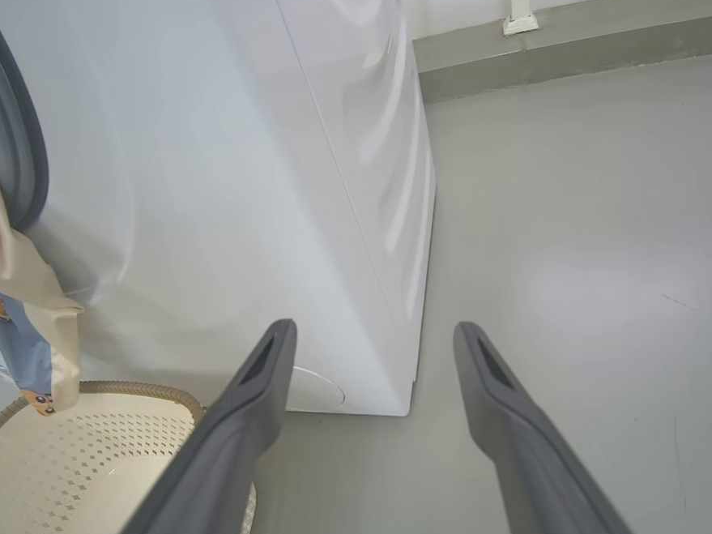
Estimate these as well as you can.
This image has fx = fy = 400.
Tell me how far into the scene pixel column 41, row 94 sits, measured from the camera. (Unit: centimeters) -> about 20.2 centimeters
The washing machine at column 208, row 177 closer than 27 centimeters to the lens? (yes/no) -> yes
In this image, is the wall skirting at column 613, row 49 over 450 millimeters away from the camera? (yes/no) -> yes
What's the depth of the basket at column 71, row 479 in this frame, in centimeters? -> about 43.3 centimeters
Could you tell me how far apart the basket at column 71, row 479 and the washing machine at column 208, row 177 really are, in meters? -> about 0.440 meters
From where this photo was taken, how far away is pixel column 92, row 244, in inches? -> about 11.1 inches
